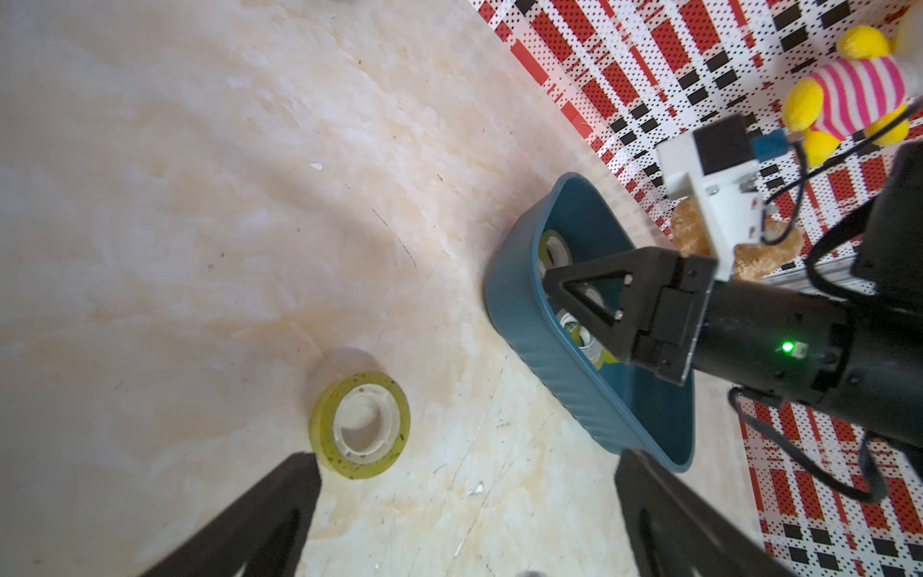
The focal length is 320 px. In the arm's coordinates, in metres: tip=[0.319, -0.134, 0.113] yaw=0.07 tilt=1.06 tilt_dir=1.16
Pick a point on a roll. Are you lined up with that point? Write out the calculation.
Roll: at (361, 424)
Where the gripper would land if lowered straight down: (350, 457)
Offset right in the picture ≈ 0.010 m
Offset up in the picture ≈ 0.014 m
Picture right, in the arm's axes = (cos(yaw), sin(yaw)) = (cos(0.07), sin(0.07)) = (0.998, 0.070)
Picture up, in the arm's axes = (-sin(yaw), cos(yaw)) = (-0.070, 0.998)
Move = offset right × picture right + offset up × picture up = 0.010 × (0.998, 0.070) + 0.014 × (-0.070, 0.998) = (0.009, 0.015) m
Target = tip + move = (0.319, -0.134) + (0.009, 0.015) = (0.328, -0.119) m
Distance to move = √(0.009² + 0.015²) = 0.017 m
Lined up (within 0.02 m)? 0.017 < 0.02, so yes
